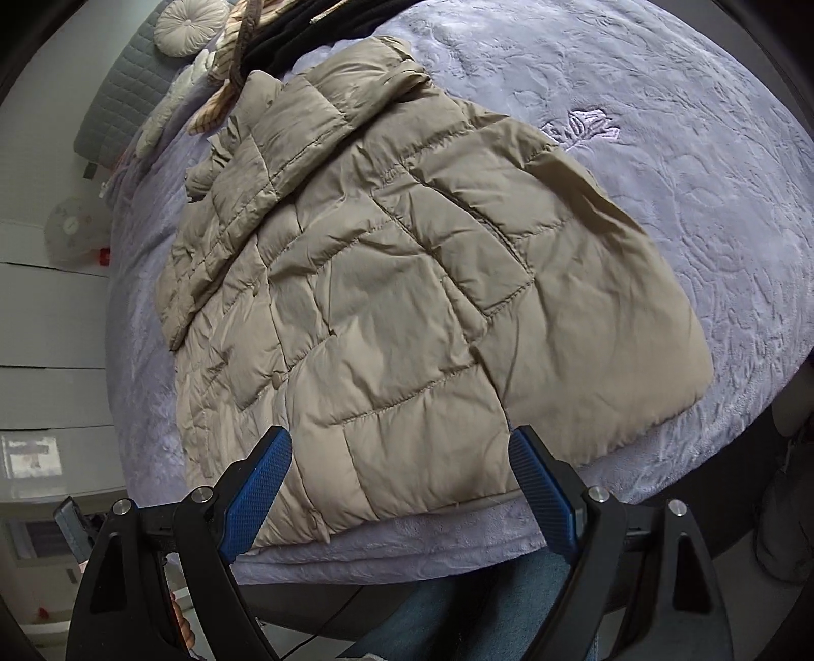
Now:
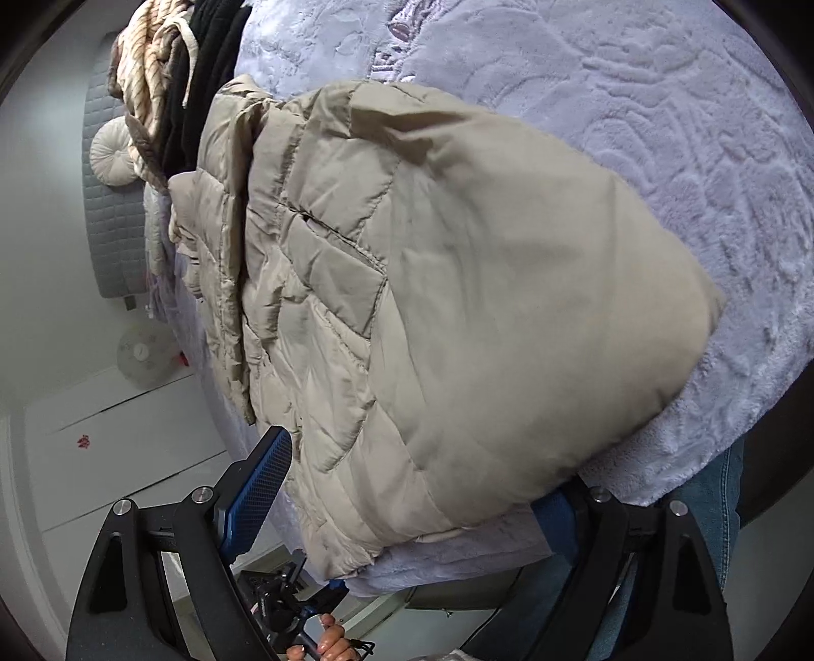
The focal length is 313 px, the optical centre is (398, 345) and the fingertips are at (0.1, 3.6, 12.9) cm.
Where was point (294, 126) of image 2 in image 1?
[460, 120]
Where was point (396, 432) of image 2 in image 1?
[495, 397]
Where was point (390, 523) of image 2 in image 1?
[436, 486]
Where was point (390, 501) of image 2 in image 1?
[452, 461]
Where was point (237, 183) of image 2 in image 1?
[364, 120]
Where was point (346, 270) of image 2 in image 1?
[498, 257]
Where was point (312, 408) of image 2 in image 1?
[352, 354]
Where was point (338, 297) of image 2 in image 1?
[473, 271]
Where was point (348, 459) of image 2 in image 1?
[379, 416]
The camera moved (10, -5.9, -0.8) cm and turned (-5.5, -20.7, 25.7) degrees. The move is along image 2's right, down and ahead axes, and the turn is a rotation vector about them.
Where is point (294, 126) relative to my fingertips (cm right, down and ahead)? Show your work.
Match in image 1: (460, 120)
Lens distortion: too large to triangulate
Depth ≈ 17.4 cm
Right of the camera ≈ -7.4 cm
Down from the camera ≈ -15.6 cm
Offset = (right, down, depth) − fingertips = (-7.4, -15.6, 17.4) − (0.1, 3.6, 12.9) = (-7.5, -19.2, 4.5) cm
Would closing now pinch that exact spot? no
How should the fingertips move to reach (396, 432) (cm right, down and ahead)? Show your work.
Match in image 1: (495, 397)
Lens distortion: small
Corrected for the turn = (495, 397) rotated by (5.5, 20.7, -25.7) degrees = (647, 289)
Parallax in x = 647 − 396 = 251 px
Pixels from centre = 647 − 398 = 249 px
Depth = (focal length × move right − pixels from centre × move ahead) ÷ parallax = (313 × 10 − 249 × (-0.8)) ÷ 251 = (3130 − (-199.2)) ÷ 251 = 3329.2 ÷ 251 = 13.3 cm
Right of the camera = (x − centre x) × depth ÷ focal length = (396 − 398) × 13.3 ÷ 313 = -0.1 cm
Down from the camera = (y − centre y) × depth ÷ focal length = (432 − 345) × 13.3 ÷ 313 = 3.7 cm
Offset = (right, down, depth) − fingertips = (-0.1, 3.7, 13.3) − (0.1, 3.6, 12.9) = (-0.2, 0.1, 0.4) cm
Would closing now pinch that exact spot? yes
